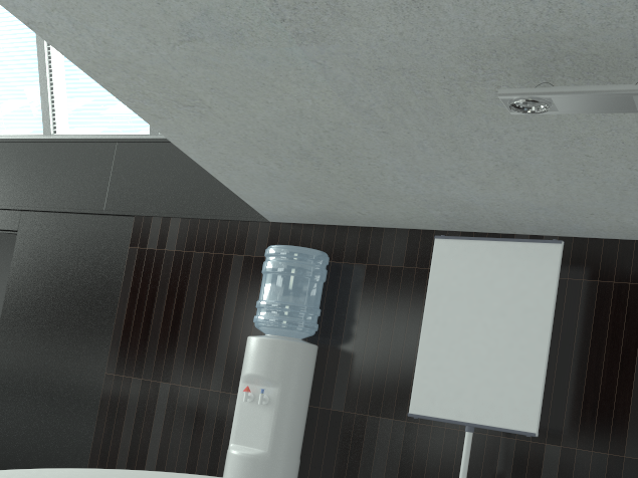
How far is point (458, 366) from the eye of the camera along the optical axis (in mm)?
4548

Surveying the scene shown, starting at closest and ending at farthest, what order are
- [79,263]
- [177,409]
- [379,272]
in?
[379,272]
[177,409]
[79,263]

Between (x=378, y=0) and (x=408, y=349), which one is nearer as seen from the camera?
(x=378, y=0)

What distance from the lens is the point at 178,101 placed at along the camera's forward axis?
13.6 feet

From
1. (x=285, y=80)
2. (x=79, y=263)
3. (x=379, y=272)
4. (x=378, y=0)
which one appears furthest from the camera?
(x=79, y=263)

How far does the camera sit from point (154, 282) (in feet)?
19.4

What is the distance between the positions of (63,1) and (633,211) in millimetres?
2754

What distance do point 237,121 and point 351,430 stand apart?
1985mm

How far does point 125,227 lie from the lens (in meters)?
6.15

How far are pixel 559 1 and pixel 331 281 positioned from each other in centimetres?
278

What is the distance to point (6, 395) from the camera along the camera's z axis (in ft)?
20.6

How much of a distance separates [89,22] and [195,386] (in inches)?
108

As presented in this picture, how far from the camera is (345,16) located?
318cm

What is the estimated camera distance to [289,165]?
182 inches

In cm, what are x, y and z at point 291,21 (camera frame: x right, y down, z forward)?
(-10, -79, 327)

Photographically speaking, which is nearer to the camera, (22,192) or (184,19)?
(184,19)

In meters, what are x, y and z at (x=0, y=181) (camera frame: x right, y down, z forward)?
(-2.44, -0.44, 6.73)

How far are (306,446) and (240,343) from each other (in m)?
0.78

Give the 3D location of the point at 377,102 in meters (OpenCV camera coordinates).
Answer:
(0.24, -0.56, 3.76)

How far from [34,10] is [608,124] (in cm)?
230

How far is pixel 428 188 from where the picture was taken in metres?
4.57

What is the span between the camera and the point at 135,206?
20.1ft
